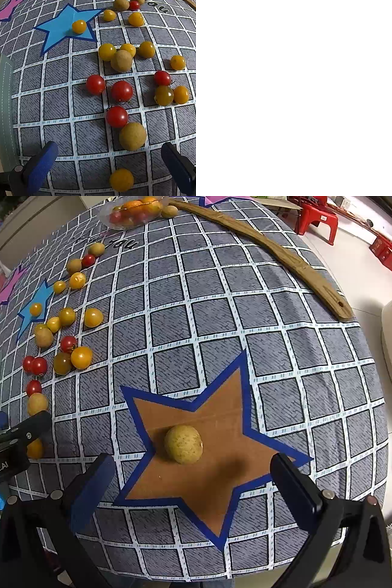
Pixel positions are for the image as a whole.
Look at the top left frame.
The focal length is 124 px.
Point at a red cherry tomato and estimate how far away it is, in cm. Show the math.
Pixel: (117, 116)
Edges: (110, 108), (124, 126)
Apparent size = √((124 − 110)² + (126 − 108)²) = 23 px
Real size ≈ 2.2 cm
Distance = focal length × real size / apparent size = 124 × 2.2 / 23 = 11.9 cm
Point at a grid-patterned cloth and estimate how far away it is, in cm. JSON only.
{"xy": [59, 109], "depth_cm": 13.1}
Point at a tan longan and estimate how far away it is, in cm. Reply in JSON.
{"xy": [132, 136], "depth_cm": 10.9}
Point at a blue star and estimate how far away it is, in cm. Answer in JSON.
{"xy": [65, 27], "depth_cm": 15.6}
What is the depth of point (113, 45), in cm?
14.4
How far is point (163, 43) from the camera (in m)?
0.14
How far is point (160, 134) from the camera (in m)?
0.12
